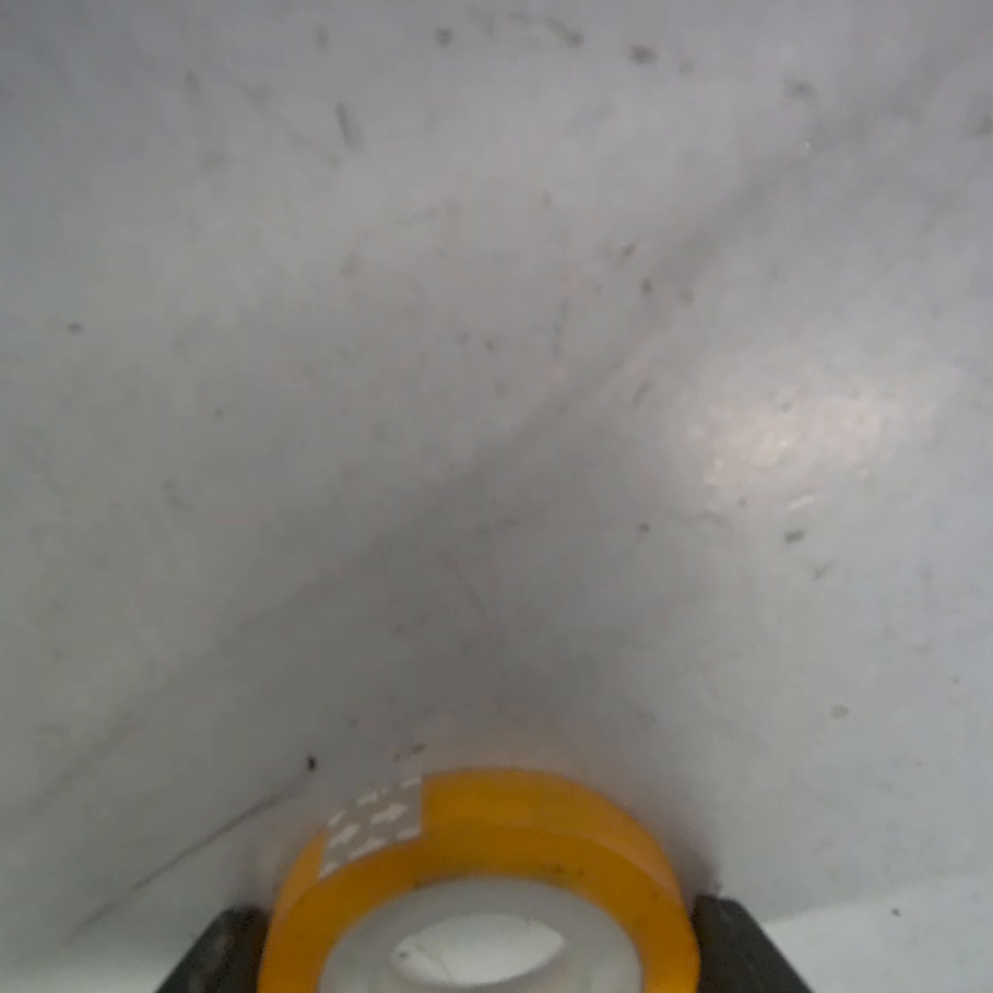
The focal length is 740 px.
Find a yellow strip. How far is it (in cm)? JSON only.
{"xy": [506, 824], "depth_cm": 7.5}
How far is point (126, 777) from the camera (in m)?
0.08
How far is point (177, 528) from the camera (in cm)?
6.8
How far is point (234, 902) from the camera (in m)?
0.09
